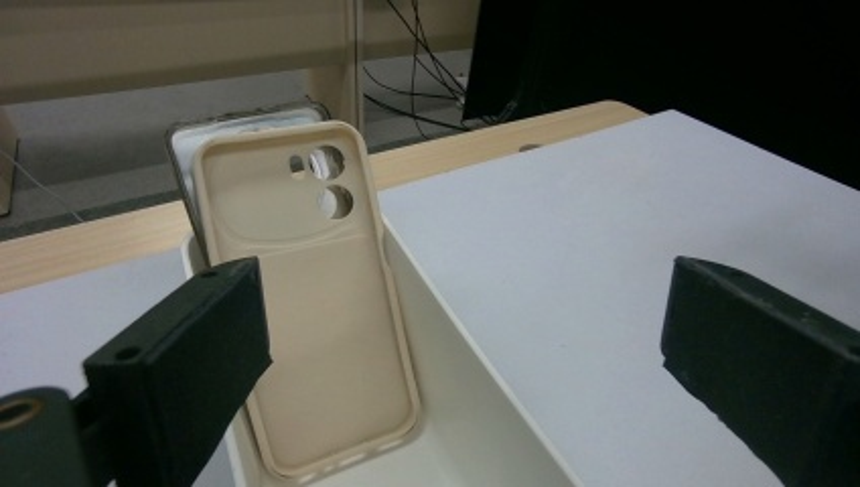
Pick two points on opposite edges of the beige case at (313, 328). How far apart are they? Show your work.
Real size ≈ 17.9 cm
Edge pixels: (262, 122), (347, 462)
Size in pixels = √((347 − 262)² + (462 − 122)²) = 350 px
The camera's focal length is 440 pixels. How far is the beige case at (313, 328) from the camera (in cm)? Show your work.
Distance = focal length × real size ÷ size in pixels = 440 × 17.9 ÷ 350 = 22.5 cm
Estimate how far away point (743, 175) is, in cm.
49.2
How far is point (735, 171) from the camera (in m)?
0.499
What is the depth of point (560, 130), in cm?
59.6
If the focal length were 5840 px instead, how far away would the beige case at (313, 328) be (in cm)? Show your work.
Distance = focal length × real size ÷ size in pixels = 5840 × 17.9 ÷ 350 = 298.7 cm
